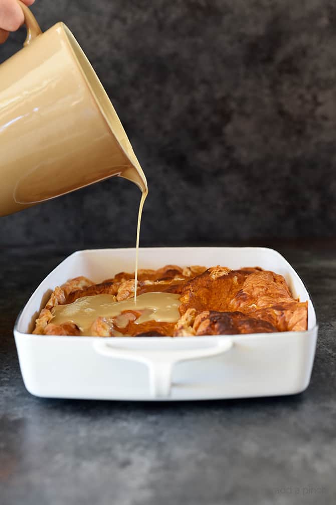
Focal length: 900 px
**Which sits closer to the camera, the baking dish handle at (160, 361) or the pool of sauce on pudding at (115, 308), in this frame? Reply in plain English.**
The closer one is the baking dish handle.

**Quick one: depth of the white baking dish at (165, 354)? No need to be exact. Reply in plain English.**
0.65 metres, roughly.

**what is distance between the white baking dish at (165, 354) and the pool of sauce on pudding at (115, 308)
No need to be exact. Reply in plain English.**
Estimated: 0.17 metres.

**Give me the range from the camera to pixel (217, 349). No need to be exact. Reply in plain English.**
Approximately 0.65 metres.

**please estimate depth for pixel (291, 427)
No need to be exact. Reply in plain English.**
It's roughly 0.67 metres from the lens.

